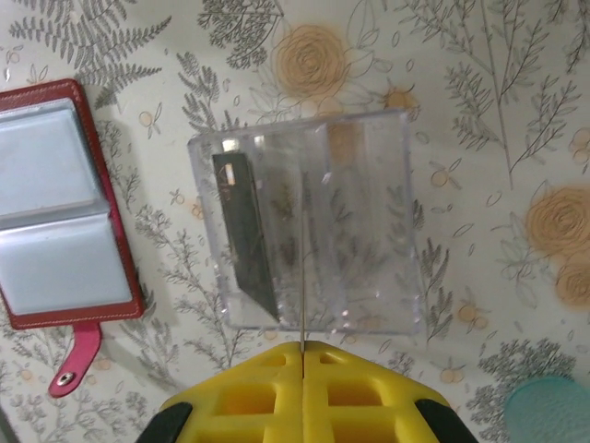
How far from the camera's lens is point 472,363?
0.777 feet

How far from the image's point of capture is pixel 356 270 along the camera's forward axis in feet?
0.710

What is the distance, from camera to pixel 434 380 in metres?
0.243

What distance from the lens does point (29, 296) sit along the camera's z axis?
0.819 feet

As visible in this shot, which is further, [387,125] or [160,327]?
[160,327]

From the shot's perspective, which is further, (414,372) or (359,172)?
(414,372)

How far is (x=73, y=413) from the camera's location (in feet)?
0.939

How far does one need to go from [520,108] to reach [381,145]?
0.079 m

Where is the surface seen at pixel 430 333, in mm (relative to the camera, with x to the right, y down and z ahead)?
(87, 73, 234)

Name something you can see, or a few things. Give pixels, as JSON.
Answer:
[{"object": "clear tray", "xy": [369, 221]}]

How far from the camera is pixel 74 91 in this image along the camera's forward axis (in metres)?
0.212

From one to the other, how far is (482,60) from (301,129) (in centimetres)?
10.3

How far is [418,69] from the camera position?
195mm

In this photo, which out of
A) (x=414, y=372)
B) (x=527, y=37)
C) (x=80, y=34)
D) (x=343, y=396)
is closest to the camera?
(x=343, y=396)

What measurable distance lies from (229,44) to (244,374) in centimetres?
18.5

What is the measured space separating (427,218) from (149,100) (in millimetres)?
180

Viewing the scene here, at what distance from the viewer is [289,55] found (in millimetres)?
200

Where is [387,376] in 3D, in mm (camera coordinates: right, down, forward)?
(18, 31, 71)
